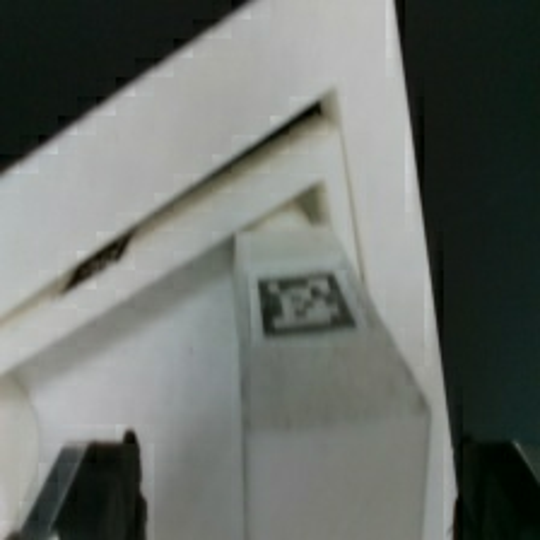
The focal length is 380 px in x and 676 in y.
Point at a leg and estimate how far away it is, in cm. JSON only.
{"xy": [309, 338], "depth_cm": 7.7}
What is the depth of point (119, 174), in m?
0.108
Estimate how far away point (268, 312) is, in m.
0.084
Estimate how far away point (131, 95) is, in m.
0.105
